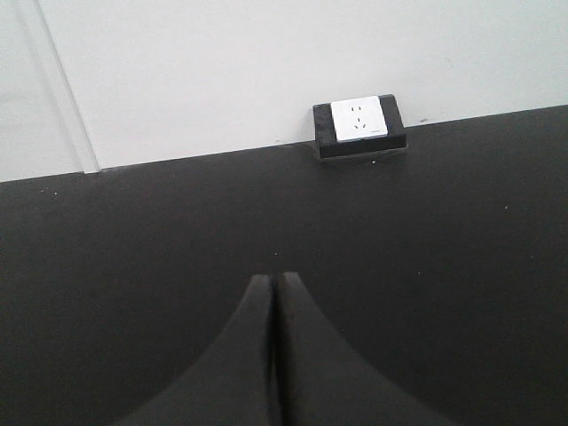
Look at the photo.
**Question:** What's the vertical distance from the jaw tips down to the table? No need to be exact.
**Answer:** 24 cm

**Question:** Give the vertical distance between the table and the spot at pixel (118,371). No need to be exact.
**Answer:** 0 cm

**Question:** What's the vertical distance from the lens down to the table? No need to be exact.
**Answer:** 32 cm

